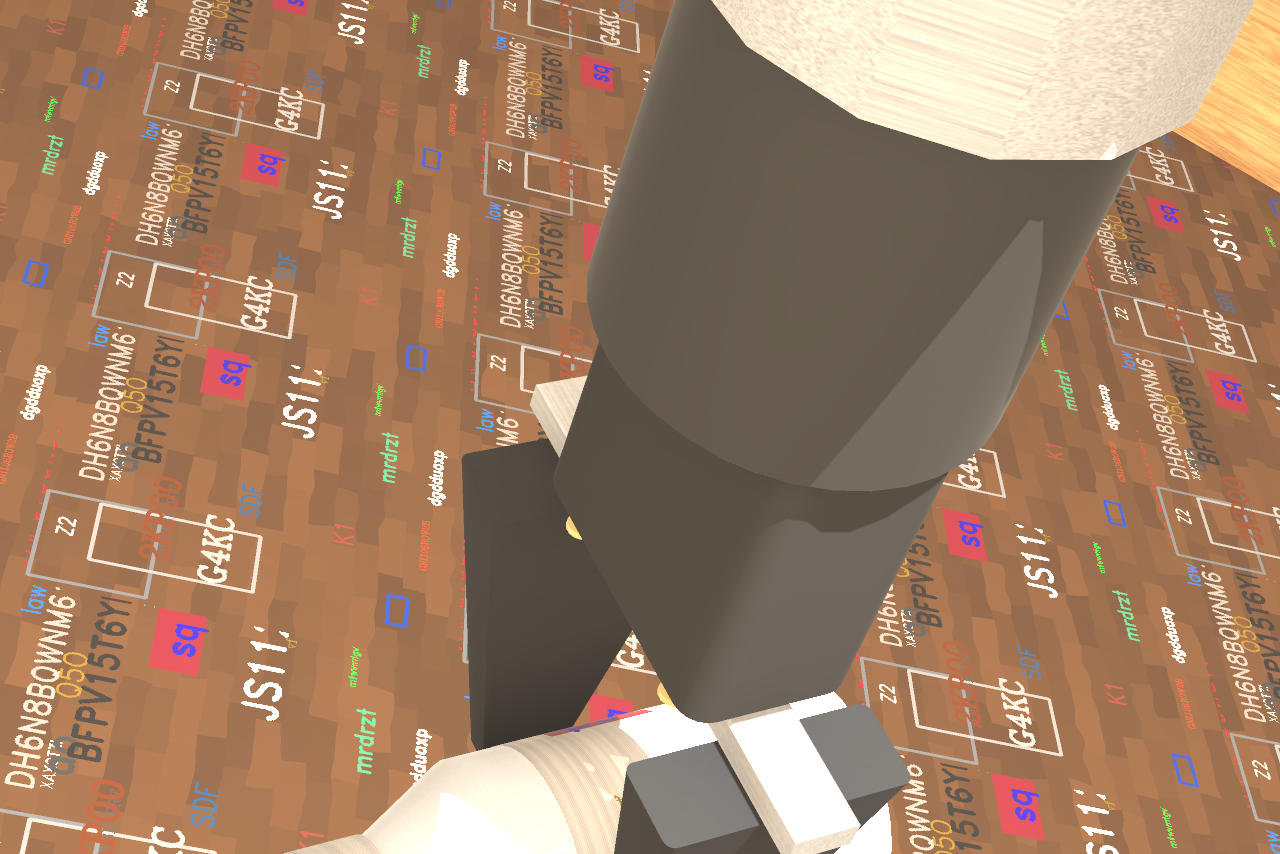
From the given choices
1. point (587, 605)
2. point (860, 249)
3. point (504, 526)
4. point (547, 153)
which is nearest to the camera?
point (860, 249)

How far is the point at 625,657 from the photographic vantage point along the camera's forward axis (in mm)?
2186

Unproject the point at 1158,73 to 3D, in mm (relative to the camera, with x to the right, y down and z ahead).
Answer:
(59, -40, 286)

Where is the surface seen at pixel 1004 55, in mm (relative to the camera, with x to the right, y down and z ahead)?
(40, -41, 279)

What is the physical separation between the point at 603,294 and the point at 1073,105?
0.263 feet

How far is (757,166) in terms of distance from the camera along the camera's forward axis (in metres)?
0.31

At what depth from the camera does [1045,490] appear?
8.444 ft

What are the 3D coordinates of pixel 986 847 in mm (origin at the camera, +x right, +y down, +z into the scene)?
(292, 354, 2132)

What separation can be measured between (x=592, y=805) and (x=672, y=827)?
62 mm

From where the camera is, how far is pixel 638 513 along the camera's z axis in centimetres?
37.8

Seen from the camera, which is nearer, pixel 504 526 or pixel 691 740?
pixel 504 526

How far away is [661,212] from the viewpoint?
0.32 m

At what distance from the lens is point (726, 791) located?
382mm

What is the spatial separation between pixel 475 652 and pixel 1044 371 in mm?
2358

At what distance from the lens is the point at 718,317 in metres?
0.32

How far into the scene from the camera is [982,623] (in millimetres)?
2371

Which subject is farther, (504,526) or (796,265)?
(504,526)

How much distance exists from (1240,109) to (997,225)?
120.36 inches

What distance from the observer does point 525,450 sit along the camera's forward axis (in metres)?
0.42

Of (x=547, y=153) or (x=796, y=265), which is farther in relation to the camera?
(x=547, y=153)

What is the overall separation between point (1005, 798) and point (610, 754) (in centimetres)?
179.2

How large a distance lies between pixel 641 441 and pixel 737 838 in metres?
0.06

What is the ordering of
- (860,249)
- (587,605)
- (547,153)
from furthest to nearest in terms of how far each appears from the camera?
1. (547,153)
2. (587,605)
3. (860,249)
